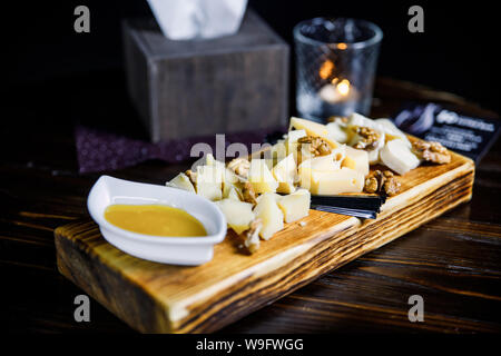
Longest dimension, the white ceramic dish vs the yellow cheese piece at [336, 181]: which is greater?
The white ceramic dish.

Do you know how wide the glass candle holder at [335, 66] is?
Around 3.1 inches.

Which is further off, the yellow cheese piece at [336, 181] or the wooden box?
The wooden box.

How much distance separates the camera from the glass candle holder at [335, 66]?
Around 37.3 inches.

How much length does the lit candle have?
Around 1.4 inches.

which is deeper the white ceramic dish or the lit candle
The lit candle.

